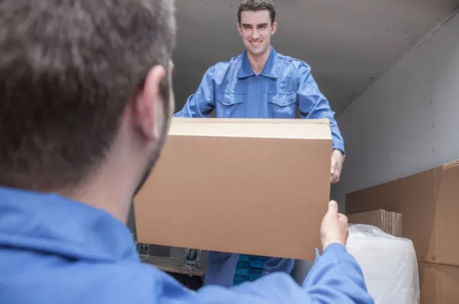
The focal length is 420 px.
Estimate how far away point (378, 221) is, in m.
1.680
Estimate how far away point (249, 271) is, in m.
1.652
